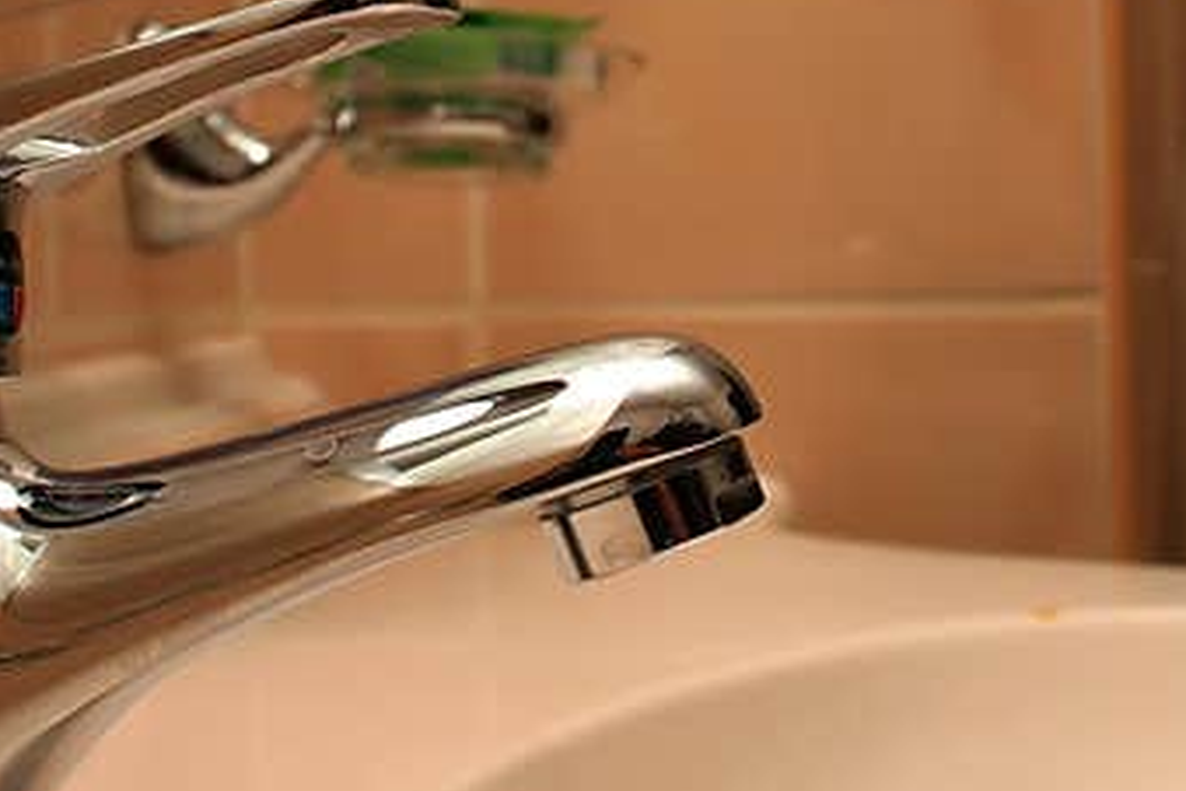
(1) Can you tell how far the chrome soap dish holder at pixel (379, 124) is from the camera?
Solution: roughly 0.682 m
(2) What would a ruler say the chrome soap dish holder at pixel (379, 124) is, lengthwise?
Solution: roughly 0.153 m
